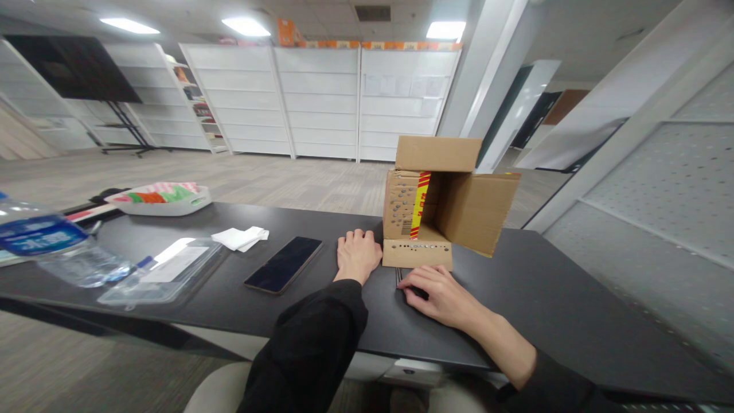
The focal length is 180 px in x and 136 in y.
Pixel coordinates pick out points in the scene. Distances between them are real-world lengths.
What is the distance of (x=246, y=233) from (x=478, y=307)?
507 mm

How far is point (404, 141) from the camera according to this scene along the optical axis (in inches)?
12.62

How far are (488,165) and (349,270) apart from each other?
3.70 m

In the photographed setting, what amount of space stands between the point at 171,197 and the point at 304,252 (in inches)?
17.67

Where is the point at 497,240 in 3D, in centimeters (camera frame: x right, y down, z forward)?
(23.6, 7.5, 32.6)

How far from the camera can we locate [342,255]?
37.7cm

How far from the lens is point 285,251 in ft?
1.33

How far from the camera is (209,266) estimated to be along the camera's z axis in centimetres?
37.4

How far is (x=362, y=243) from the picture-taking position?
37.8cm

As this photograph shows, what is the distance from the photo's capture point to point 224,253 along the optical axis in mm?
409

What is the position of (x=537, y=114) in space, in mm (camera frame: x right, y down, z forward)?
(5360, -3935, 5661)

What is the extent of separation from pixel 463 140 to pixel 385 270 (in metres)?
0.36

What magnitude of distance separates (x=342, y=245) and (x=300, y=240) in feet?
0.38

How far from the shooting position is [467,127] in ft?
8.35

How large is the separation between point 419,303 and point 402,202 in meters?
0.24

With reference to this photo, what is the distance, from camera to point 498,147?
119.09 inches

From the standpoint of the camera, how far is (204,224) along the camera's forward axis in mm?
546

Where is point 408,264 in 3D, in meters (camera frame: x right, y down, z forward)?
(0.089, 0.156, 0.383)
